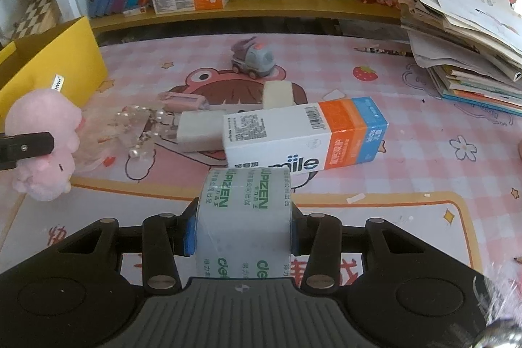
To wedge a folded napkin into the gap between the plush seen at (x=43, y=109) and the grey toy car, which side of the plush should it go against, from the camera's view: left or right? Right.
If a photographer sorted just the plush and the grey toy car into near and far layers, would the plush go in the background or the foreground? The foreground.
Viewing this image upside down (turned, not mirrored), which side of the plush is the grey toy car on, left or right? Left.
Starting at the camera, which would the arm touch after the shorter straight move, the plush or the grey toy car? The plush.
